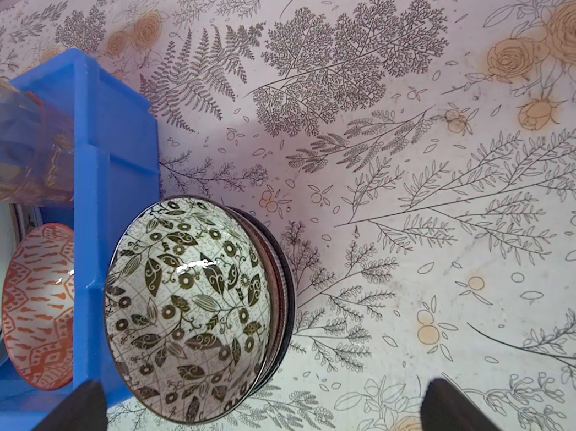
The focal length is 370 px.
Operator: Which side of the blue plastic bin near (66, 78) is the black-white leaf-patterned bowl near (199, 282) on in the image, left or right?
Robot: Right
Operator: To drag the black-white leaf-patterned bowl near (199, 282) across to the blue plastic bin near (66, 78), does it go up or down in the image?
Robot: Up
